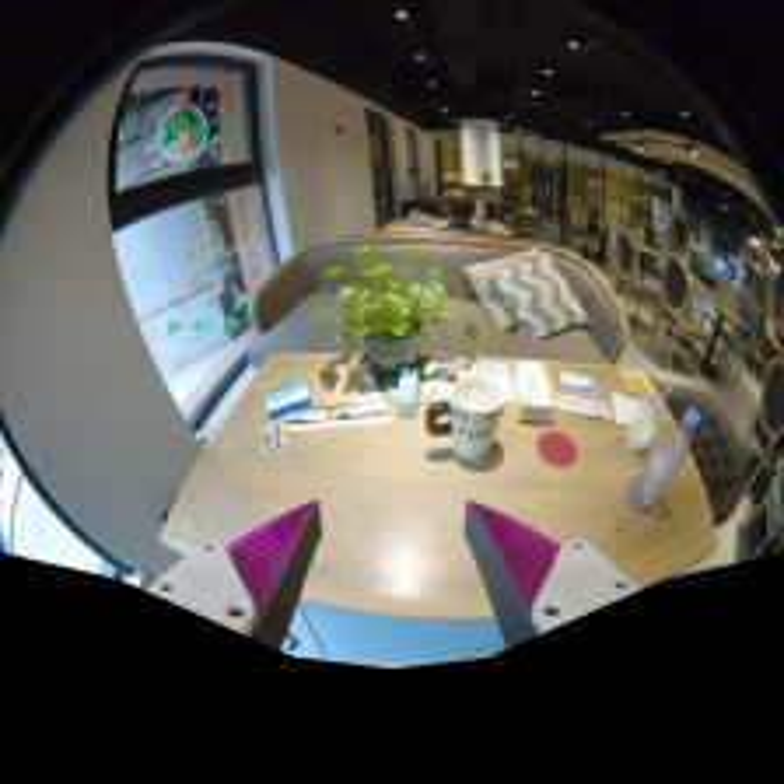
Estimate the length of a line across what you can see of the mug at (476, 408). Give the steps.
Actual size ≈ 12.3 cm
Edges: (451, 441), (494, 385)
Apparent size = √((494 - 451)² + (441 - 385)²) = 71 px
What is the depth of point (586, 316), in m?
1.264
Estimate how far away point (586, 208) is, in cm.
436.5
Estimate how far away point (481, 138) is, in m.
3.514
